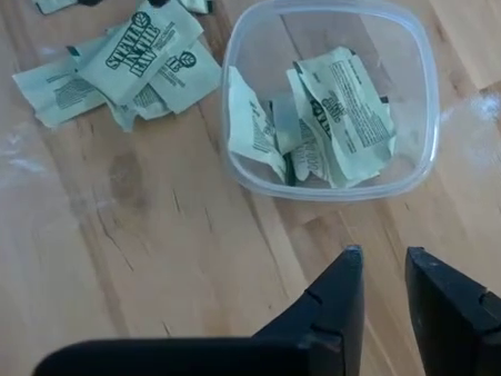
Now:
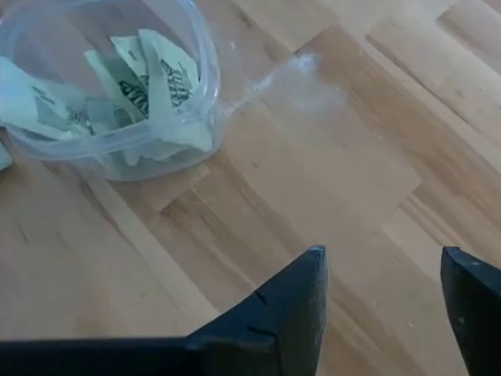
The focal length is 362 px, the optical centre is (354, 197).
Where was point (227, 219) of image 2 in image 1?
[365, 256]
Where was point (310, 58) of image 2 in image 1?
[496, 102]
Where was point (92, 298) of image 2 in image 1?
[225, 290]
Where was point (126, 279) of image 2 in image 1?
[258, 283]
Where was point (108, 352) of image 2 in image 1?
on the gripper
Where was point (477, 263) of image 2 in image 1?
on the gripper
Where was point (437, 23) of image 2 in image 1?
out of view
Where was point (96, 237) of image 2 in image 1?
[240, 230]
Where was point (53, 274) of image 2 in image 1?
[196, 253]
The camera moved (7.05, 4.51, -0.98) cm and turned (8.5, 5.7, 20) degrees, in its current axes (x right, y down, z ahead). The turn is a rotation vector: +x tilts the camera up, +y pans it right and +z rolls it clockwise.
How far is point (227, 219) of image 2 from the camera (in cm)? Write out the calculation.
Same point in image 1: (365, 256)
Lens distortion: small
Corrected for the turn = (365, 256) rotated by (-8.5, -5.7, -20) degrees = (359, 310)
Shift in x = 359 - 227 = 132 px
Pixels from centre = 359 - 354 = 5 px
Depth = (focal length * move right - pixels from centre * move ahead) / shift = (362 * 7.05 - 5 * (-0.98)) / 132 = (2552.1 - (-4.9)) / 132 = 2557 / 132 = 19.4 cm
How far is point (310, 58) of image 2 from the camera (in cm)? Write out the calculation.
Same point in image 1: (496, 102)
Lens distortion: small
Corrected for the turn = (496, 102) rotated by (-8.5, -5.7, -20) degrees = (423, 125)
Shift in x = 423 - 310 = 113 px
Pixels from centre = 423 - 354 = 69 px
Depth = (focal length * move right - pixels from centre * move ahead) / shift = (362 * 7.05 - 69 * (-0.98)) / 113 = (2552.1 - (-67.62)) / 113 = 2619.72 / 113 = 23.2 cm
